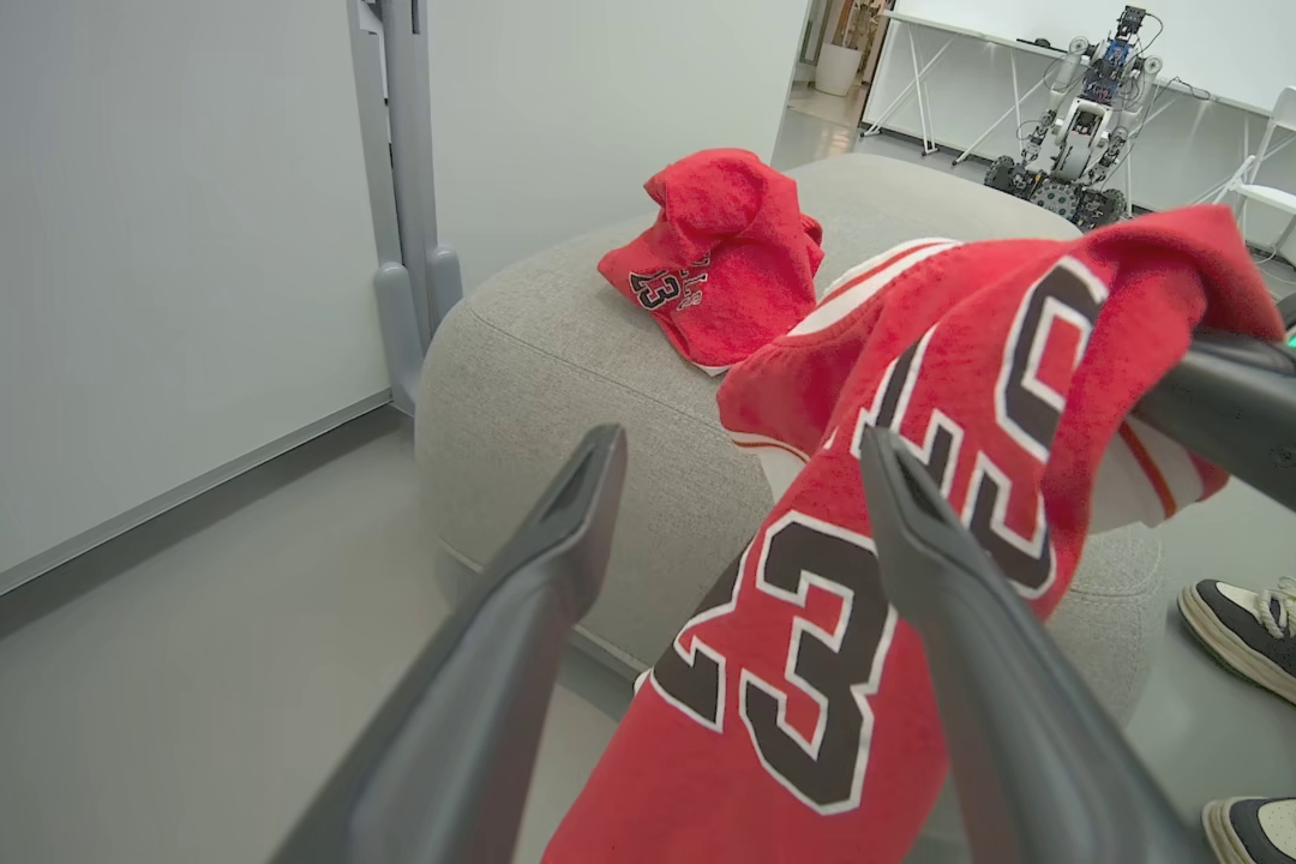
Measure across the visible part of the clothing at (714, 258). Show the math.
True size ≈ 12.7 cm
Edge pixels: (656, 319), (792, 180)
Size in pixels = √((792 - 656)² + (319 - 180)²) = 194 px
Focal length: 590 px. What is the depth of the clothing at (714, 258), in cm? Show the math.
Distance from the camera = focal length · true size / size in pixels = 590 · 12.7 / 194 = 38.6 cm
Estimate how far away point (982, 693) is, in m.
0.060
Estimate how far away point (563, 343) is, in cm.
40.3
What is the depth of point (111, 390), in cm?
45.5
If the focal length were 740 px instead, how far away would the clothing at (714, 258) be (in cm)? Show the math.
Distance from the camera = focal length · true size / size in pixels = 740 · 12.7 / 194 = 48.4 cm
